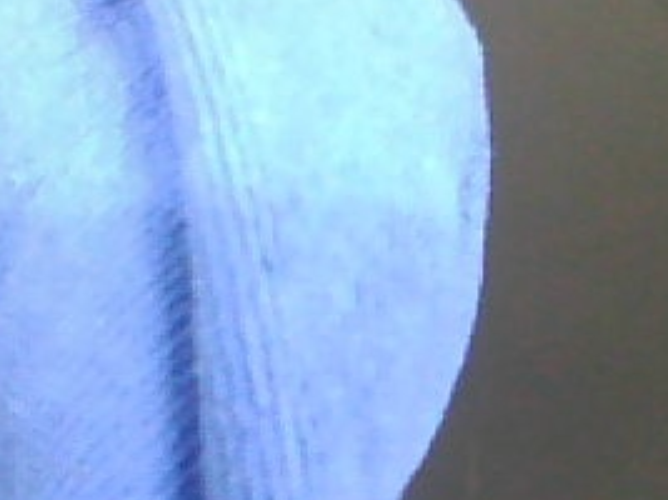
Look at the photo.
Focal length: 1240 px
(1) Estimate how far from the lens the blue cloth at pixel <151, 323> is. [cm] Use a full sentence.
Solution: In this image, the depth of the blue cloth at pixel <151, 323> is roughly 9.2cm.
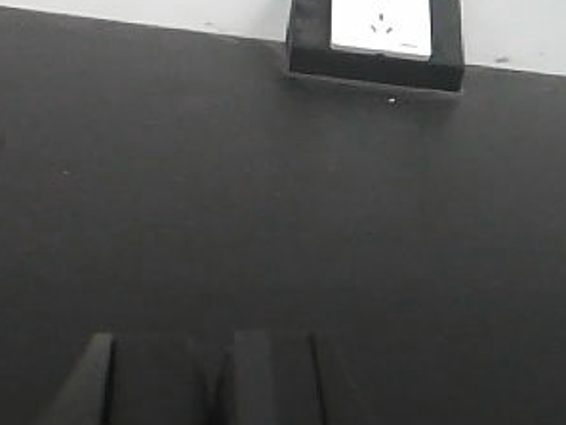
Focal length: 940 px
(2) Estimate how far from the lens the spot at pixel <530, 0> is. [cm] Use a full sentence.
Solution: In this image, the depth of the spot at pixel <530, 0> is roughly 86.2cm.
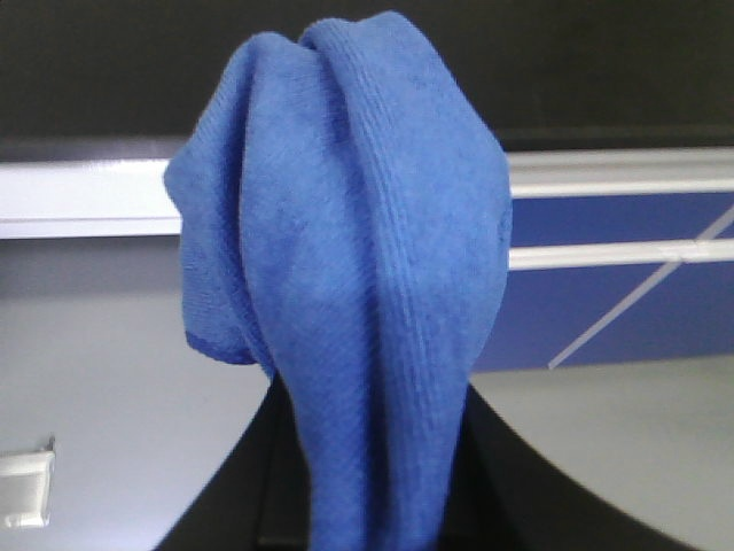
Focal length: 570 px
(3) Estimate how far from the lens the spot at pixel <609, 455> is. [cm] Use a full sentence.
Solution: In this image, the depth of the spot at pixel <609, 455> is roughly 110.6cm.
